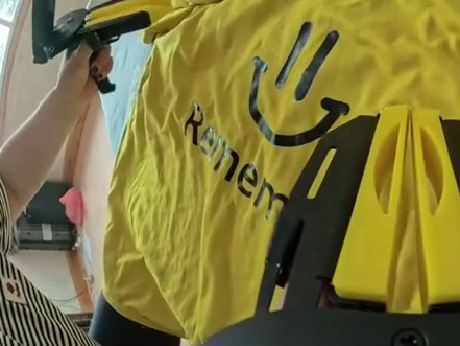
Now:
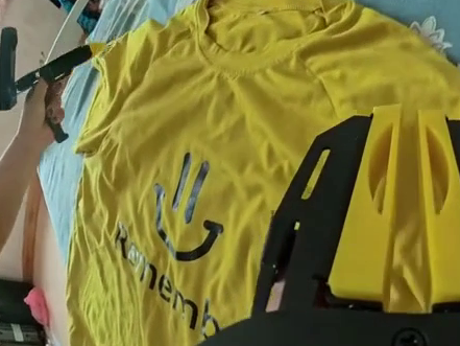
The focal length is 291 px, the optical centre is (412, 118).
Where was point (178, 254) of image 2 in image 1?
[278, 138]
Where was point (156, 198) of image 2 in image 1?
[254, 73]
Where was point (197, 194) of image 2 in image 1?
[317, 68]
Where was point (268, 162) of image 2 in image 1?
[427, 35]
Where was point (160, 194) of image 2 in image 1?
[259, 69]
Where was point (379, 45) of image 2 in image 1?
out of view
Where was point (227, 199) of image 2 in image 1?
[362, 74]
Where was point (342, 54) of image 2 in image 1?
out of view
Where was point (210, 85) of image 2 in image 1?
out of view
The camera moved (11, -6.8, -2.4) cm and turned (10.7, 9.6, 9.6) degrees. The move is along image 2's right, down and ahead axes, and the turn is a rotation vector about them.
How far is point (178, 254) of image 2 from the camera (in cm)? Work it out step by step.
Match in image 1: (278, 138)
Lens distortion: too large to triangulate
Depth by eye ≈ 25.9 cm
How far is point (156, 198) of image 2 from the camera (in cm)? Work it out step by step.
Match in image 1: (254, 73)
Lens distortion: too large to triangulate
Depth by eye ≈ 29.0 cm
